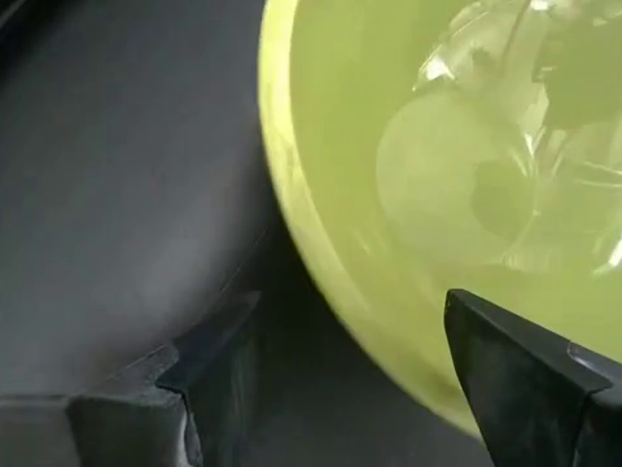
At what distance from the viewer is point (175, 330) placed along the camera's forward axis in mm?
146

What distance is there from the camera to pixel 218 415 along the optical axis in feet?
0.23

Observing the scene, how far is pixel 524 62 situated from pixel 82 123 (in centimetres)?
17.7

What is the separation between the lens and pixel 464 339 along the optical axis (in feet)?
0.31

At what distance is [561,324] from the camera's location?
148 mm

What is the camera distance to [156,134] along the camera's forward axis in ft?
0.53

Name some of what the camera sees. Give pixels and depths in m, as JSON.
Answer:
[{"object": "olive-green plastic bowl", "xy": [507, 195], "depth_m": 0.170}]

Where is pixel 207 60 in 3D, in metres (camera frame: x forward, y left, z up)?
(0.173, 0.042, 0.071)

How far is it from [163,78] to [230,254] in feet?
0.25

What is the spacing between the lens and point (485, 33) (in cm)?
17.1

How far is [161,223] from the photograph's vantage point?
153 millimetres

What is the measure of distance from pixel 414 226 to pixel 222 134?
8.3cm

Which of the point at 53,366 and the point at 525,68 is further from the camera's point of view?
the point at 525,68

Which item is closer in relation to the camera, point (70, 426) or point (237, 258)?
point (70, 426)

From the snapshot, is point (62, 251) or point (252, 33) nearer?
point (62, 251)

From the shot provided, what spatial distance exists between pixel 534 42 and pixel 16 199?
208mm

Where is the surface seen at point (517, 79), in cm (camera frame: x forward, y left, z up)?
(17.4, -8.6, 6.4)

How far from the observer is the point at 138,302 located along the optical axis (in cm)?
14.5
